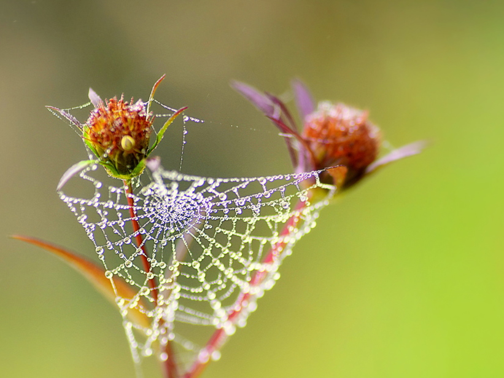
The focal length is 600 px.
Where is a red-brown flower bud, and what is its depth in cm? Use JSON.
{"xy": [341, 139], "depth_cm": 9.7}
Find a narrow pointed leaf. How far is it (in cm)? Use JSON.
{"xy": [96, 278], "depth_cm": 8.8}
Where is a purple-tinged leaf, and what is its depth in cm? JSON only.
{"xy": [397, 155], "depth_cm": 9.6}
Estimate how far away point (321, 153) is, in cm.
9.8
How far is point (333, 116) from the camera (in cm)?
10.2
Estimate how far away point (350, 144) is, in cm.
9.8
